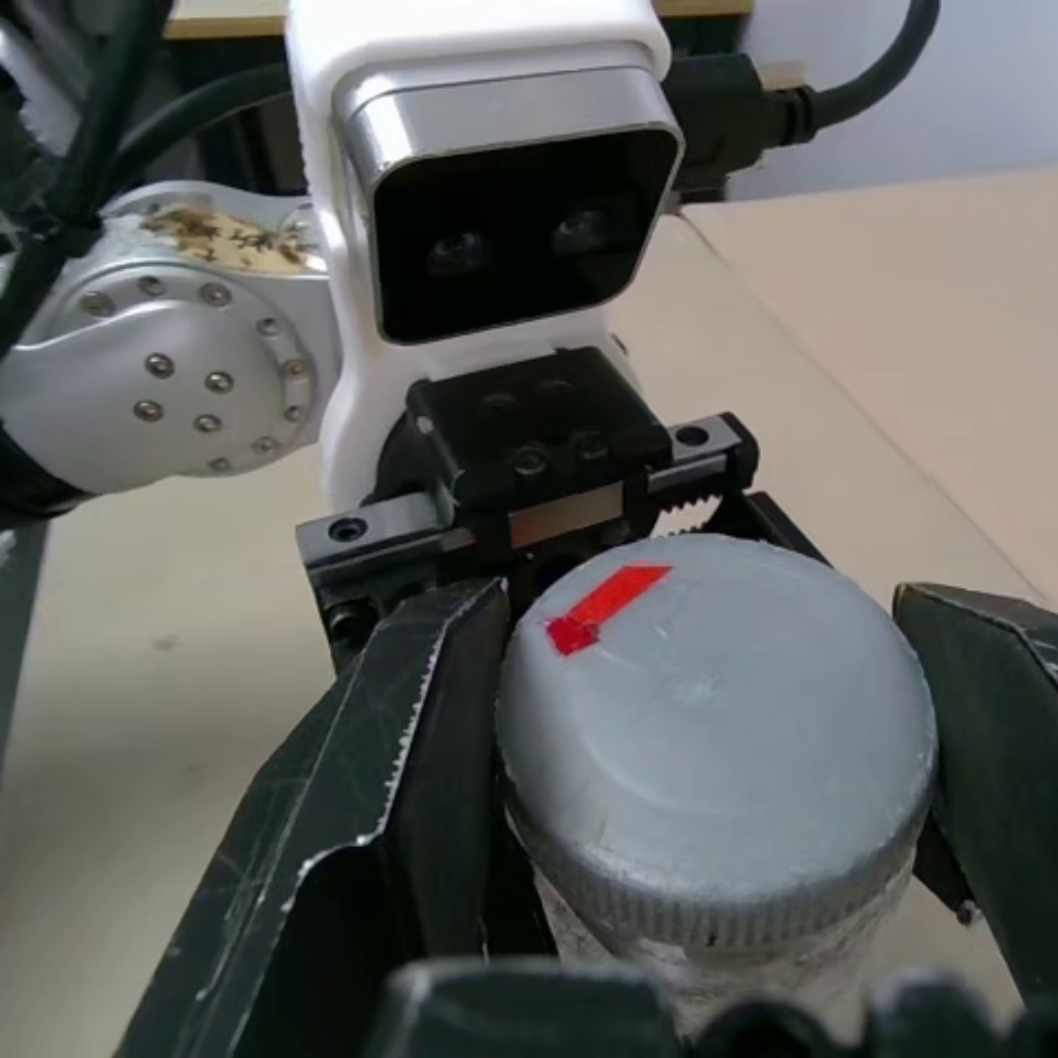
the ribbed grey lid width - 43 millimetres
